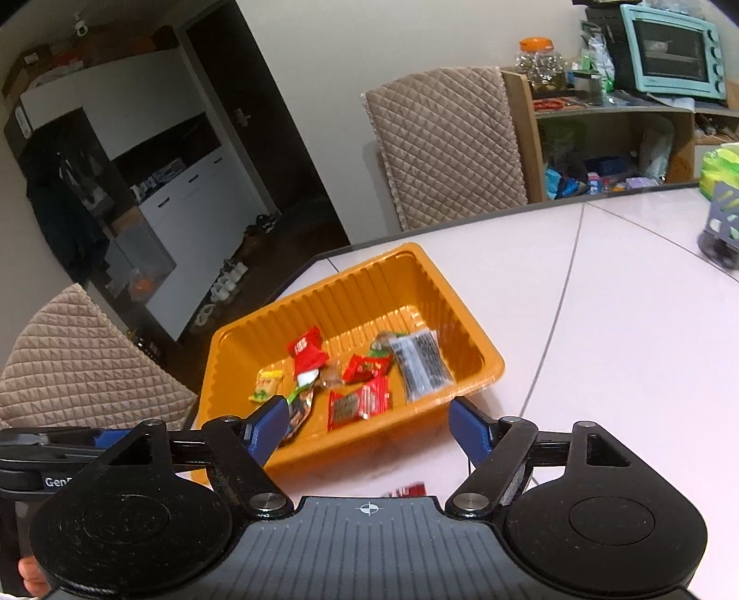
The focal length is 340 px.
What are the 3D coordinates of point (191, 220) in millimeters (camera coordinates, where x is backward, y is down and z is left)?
(-2196, -714, 1277)

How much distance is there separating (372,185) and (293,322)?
3.558 feet

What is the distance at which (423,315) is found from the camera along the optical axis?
387mm

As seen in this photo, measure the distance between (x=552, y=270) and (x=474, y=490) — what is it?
0.383 metres

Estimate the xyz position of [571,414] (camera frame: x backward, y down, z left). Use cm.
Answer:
(-24.8, 8.0, -17.0)

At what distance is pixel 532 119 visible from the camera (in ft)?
2.317

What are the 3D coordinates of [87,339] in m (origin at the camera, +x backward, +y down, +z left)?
(-0.672, 0.051, 0.725)

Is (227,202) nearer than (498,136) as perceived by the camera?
No

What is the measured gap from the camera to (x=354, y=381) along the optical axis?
13.65 inches

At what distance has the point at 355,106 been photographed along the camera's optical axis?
43.00 inches

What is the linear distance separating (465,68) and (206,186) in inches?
87.75

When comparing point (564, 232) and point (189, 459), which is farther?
point (564, 232)

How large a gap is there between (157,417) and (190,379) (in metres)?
1.061

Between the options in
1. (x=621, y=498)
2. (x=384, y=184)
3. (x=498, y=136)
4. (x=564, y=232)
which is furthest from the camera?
(x=384, y=184)

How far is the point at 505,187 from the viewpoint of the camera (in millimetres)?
982

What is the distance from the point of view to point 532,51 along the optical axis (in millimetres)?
740

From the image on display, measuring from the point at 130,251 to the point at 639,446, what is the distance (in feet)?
8.322

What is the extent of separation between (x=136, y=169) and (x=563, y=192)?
96.28 inches

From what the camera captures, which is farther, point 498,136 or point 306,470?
point 498,136

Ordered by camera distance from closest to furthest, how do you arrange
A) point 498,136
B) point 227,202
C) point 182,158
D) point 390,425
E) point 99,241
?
point 390,425, point 498,136, point 99,241, point 182,158, point 227,202

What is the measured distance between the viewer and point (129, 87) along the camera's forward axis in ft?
5.136

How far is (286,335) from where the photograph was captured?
0.412 m

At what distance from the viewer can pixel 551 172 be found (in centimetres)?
87.3
